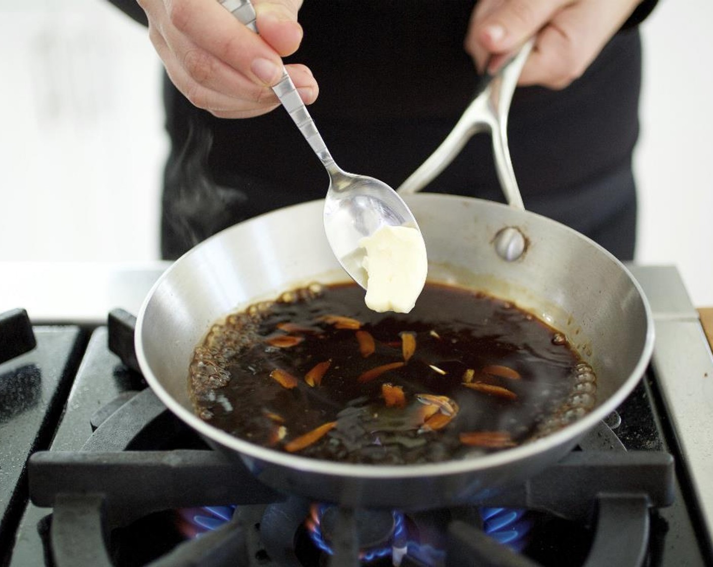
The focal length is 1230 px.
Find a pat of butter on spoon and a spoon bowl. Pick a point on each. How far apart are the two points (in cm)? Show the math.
Pat of butter on spoon: at (394, 268), depth ≈ 55.5 cm
Spoon bowl: at (359, 215), depth ≈ 59.1 cm
Difference across the image ≈ 3.0 cm
Depth difference = 59.1 - 55.5 = 3.6 cm
Straight-line distance = √(difference across the image² + depth difference²) = √(3.0² + 3.6²) = 4.7 cm
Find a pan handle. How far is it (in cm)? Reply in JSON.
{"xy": [481, 122], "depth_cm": 58.9}
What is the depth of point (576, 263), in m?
0.575
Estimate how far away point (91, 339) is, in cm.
60.5
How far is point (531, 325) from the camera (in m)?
0.583
